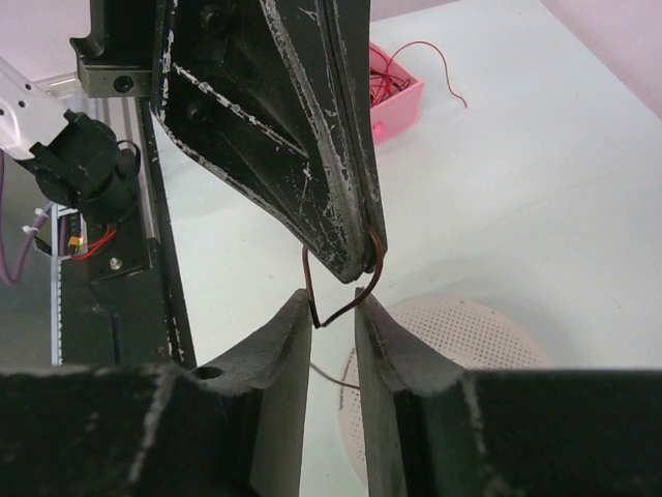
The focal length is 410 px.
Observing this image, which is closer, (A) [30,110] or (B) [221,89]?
(B) [221,89]

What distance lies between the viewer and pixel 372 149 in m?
0.113

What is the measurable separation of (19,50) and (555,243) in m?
0.839

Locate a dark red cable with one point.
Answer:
[308, 285]

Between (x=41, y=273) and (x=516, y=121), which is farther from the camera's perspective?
(x=516, y=121)

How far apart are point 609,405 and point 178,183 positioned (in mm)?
586

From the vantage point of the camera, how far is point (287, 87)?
107 mm

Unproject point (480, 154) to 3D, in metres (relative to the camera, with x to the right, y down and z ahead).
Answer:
(0.202, -0.124, 0.561)

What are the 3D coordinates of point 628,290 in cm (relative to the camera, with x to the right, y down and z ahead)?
(33.7, 5.4, 45.7)

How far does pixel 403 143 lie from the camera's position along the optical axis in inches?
22.68

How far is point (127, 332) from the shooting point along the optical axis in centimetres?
45.3

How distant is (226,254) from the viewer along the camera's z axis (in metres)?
0.501

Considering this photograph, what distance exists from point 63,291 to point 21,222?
144 mm

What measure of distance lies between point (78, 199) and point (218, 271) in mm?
173

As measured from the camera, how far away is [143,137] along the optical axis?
60.1 centimetres

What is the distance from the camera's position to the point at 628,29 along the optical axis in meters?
0.606

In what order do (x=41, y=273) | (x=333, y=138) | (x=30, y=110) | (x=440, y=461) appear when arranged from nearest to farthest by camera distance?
(x=440, y=461) < (x=333, y=138) < (x=30, y=110) < (x=41, y=273)

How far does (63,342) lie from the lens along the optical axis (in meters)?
0.448
